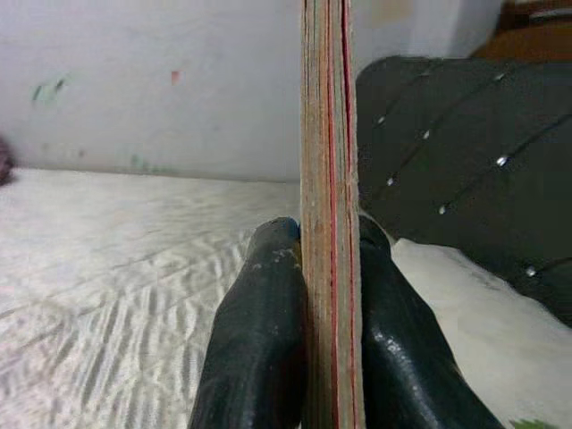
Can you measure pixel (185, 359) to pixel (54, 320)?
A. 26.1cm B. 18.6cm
A
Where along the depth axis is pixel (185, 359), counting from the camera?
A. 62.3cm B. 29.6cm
A
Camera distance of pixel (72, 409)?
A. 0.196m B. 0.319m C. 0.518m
C
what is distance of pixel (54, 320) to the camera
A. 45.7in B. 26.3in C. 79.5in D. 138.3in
B
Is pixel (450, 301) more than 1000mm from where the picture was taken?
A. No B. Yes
A
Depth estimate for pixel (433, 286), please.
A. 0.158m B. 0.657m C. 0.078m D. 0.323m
B
